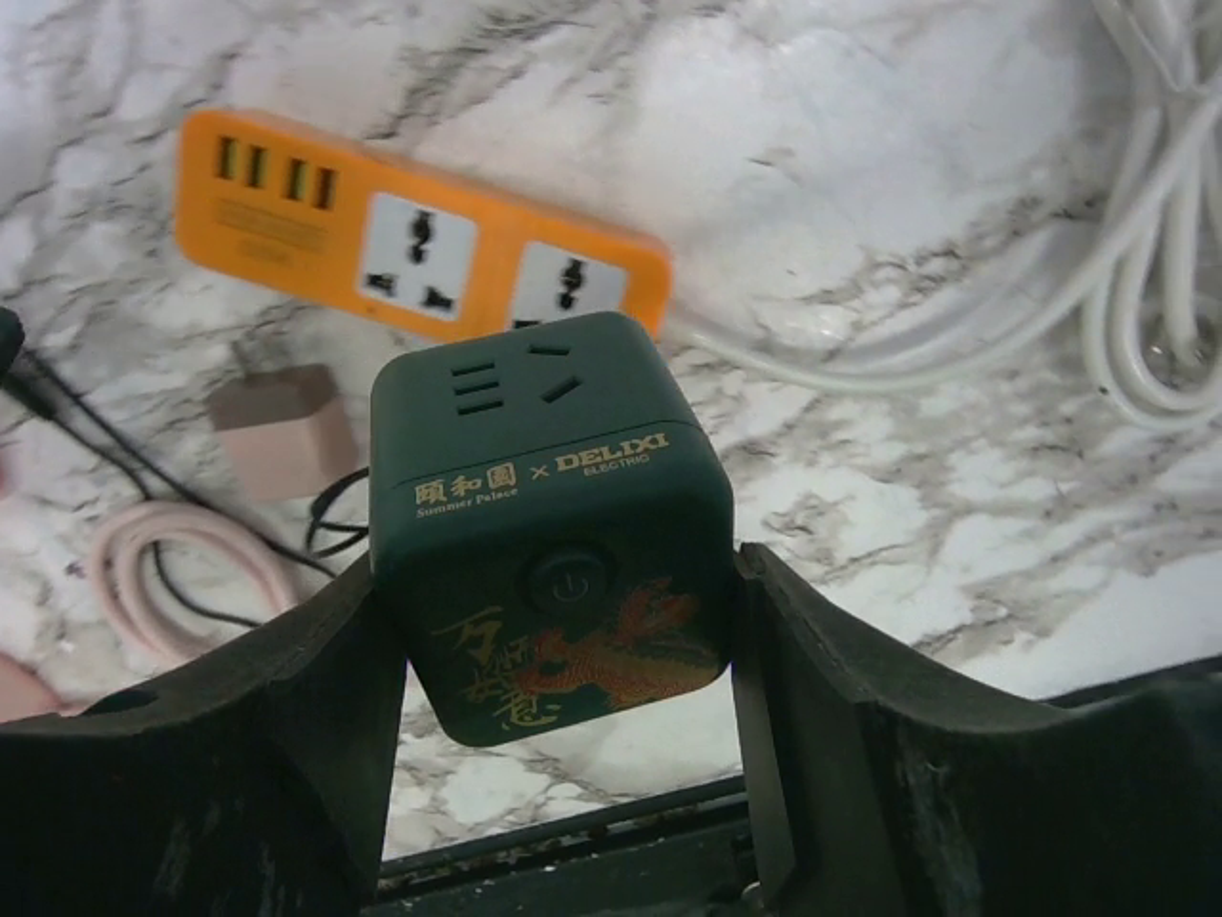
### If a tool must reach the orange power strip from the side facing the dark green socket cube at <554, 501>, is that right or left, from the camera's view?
Right

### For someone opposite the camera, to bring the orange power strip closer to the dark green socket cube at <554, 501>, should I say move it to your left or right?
Left

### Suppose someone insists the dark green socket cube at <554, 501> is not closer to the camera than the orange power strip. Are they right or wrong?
Wrong

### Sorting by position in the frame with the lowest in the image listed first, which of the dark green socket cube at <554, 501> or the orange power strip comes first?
The dark green socket cube

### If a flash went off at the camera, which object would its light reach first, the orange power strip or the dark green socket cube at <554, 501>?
The dark green socket cube

